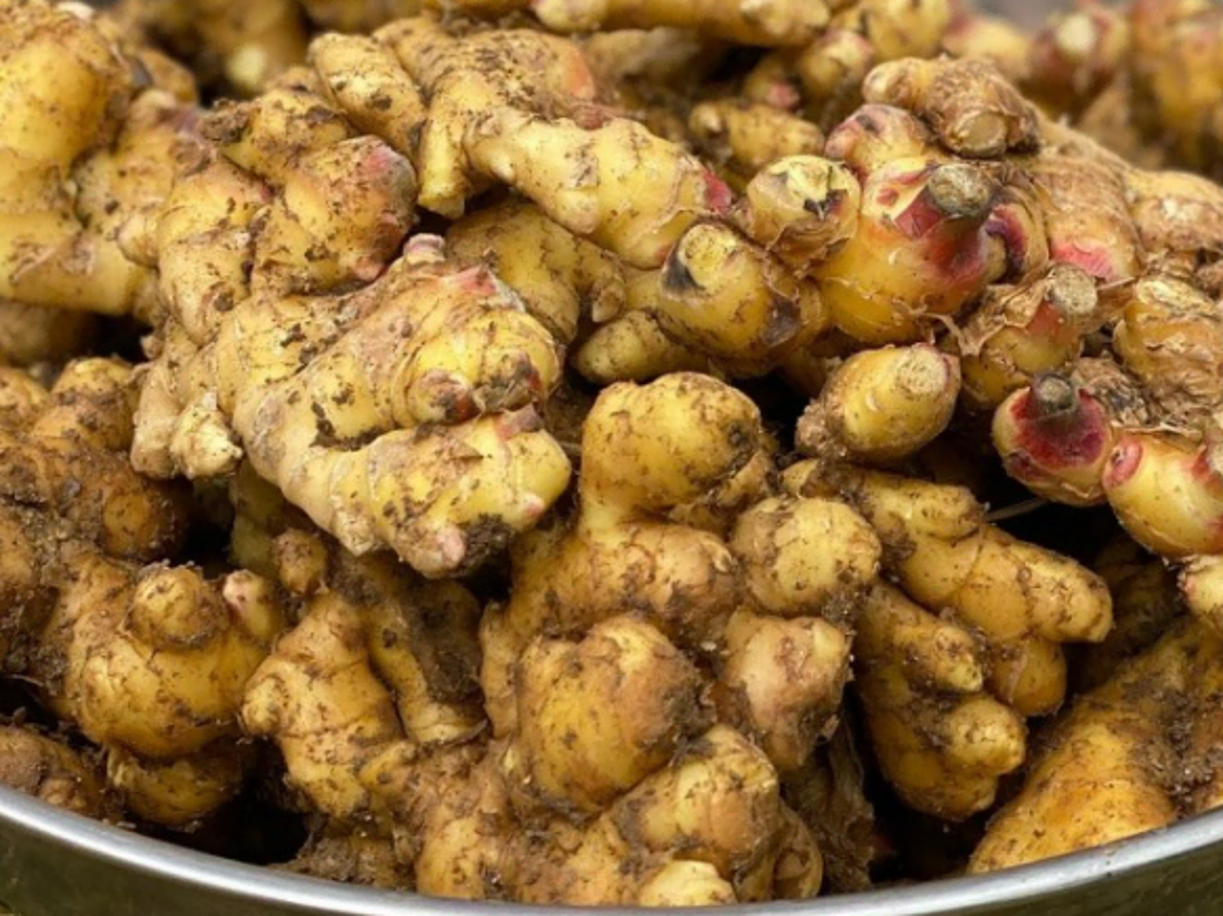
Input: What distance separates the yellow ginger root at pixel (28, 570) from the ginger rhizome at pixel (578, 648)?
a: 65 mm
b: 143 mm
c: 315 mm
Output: b
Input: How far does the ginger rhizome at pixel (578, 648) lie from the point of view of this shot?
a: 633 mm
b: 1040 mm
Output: a
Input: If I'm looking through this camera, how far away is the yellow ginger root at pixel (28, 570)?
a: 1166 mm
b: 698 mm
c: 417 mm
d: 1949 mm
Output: b
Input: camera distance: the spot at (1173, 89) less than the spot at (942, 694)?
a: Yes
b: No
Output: b
